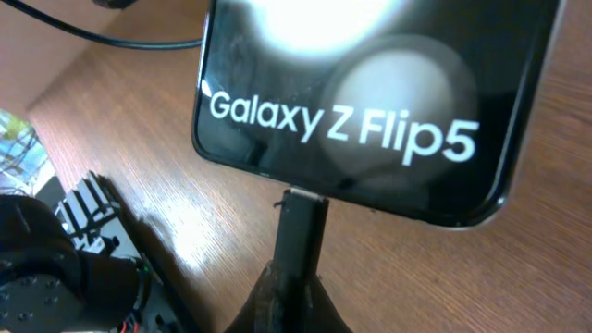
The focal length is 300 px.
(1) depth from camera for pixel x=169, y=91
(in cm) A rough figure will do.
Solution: That's 45 cm.
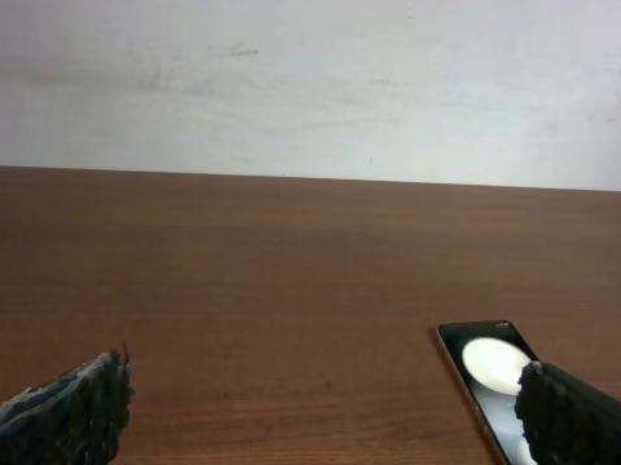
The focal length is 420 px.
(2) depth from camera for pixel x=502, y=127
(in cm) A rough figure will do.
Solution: That's 60 cm.
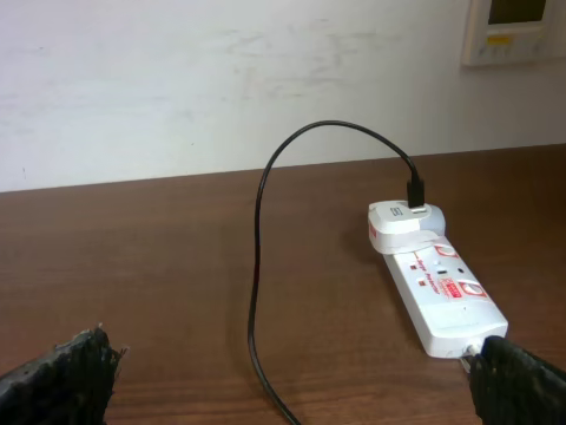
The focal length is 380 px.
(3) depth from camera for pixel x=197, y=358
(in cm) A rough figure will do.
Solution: That's 31 cm.
